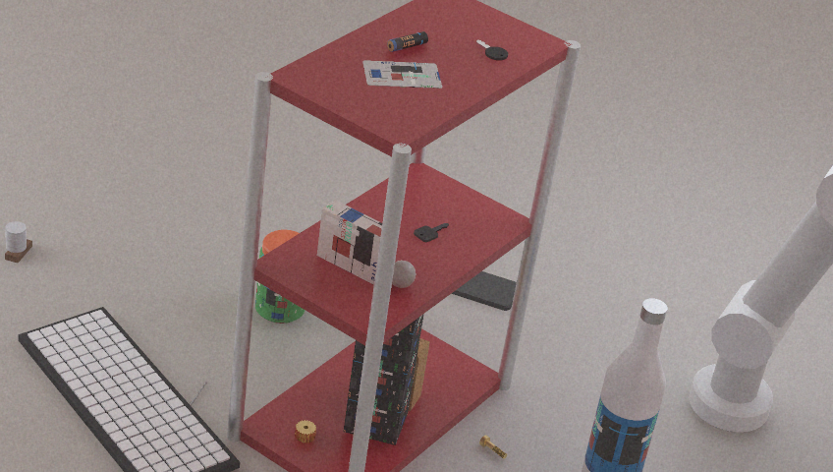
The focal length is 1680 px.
what is distance of the box at pixel (350, 240) to the camera
=> 202 cm
Compared with the cylinder at pixel (16, 237), is the battery at pixel (408, 41) closer to the camera?
=> Yep
What's the as-the-crow-flies distance from the battery at pixel (408, 41) to the cylinder at pixel (16, 237)?
=> 76 cm
Does the camera see the key at pixel (493, 51) at a greater distance than pixel (268, 203)?
=> Nope
Which is at less depth: pixel (368, 424) or pixel (498, 125)?
=> Pixel (368, 424)
